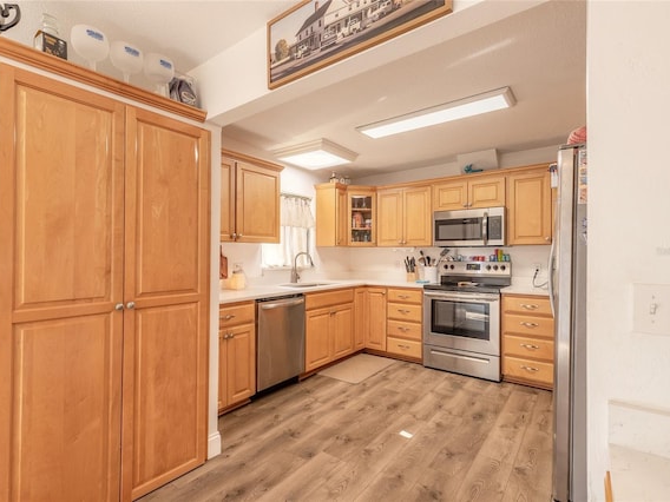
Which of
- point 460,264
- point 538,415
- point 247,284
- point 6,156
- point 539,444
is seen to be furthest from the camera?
point 460,264

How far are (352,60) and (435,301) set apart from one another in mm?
2975

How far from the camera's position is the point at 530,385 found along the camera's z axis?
3.46 metres

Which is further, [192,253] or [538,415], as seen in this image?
[538,415]

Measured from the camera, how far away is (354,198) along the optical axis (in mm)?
4816

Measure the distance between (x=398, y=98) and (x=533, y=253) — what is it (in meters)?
2.52

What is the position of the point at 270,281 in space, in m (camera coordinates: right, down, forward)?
(-0.76, 0.35, 4.04)

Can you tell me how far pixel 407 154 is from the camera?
166 inches

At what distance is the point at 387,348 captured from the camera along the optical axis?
4.30 m

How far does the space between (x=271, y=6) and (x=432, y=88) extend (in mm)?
1279

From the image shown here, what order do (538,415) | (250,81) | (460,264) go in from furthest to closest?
(460,264) > (538,415) > (250,81)

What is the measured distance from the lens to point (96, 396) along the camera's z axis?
1605mm

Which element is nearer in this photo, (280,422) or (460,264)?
(280,422)

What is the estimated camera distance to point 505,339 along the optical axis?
3.57 metres

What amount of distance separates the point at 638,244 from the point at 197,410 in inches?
85.3

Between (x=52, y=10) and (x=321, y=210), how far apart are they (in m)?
3.32

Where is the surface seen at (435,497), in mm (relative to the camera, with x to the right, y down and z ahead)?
(528, 1303, 1861)

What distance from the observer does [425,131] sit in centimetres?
340

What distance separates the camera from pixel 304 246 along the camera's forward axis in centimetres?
460

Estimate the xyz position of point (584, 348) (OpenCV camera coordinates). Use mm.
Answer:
(1210, 473, 1748)

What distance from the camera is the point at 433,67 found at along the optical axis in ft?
7.29

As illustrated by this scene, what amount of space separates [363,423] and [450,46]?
2.58 m

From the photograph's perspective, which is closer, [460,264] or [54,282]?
[54,282]
